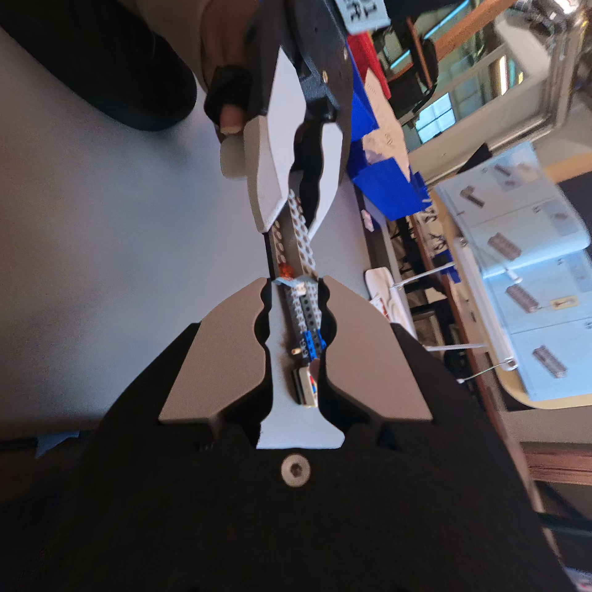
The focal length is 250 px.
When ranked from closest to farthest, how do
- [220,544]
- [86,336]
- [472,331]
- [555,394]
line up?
[220,544] < [86,336] < [555,394] < [472,331]

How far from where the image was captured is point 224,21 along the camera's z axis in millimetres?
154

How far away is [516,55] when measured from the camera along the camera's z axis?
12.184 ft

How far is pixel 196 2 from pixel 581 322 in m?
0.540

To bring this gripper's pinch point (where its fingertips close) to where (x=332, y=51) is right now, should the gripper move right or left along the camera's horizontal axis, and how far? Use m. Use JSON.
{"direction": "right", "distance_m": 0.024}

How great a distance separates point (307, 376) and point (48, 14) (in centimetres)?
29.4

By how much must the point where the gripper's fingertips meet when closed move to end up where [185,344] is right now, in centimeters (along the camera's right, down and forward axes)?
(-3.7, 2.5, -6.0)

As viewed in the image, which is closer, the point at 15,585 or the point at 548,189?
the point at 15,585

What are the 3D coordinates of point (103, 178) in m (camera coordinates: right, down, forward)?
(-0.123, -0.075, 0.159)

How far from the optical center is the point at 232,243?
0.751ft

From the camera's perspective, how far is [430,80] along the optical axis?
2.587 m

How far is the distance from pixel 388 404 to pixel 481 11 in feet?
16.701

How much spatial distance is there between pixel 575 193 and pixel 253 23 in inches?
19.03

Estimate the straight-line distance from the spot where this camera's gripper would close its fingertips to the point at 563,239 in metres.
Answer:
0.423

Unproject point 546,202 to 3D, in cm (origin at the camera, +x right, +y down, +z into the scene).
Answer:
(35.8, -13.4, 35.5)

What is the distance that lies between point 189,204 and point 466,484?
22.8 centimetres

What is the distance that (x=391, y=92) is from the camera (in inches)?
113.23

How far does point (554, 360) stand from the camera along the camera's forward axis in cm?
34.8

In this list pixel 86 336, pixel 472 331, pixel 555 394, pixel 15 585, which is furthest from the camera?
pixel 472 331

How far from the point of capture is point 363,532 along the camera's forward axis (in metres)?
0.042

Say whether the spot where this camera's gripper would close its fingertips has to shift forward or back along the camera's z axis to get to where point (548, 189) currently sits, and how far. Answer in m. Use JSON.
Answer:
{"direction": "forward", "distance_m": 0.213}

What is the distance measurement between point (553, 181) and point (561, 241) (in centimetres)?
9.9

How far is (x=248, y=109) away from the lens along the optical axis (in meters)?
0.129

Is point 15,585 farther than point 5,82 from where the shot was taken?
No

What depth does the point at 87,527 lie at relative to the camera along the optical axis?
0.045 meters

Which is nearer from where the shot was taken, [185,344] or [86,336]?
[185,344]

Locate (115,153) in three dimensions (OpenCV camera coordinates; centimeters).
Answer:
(-12.4, -9.7, 17.0)
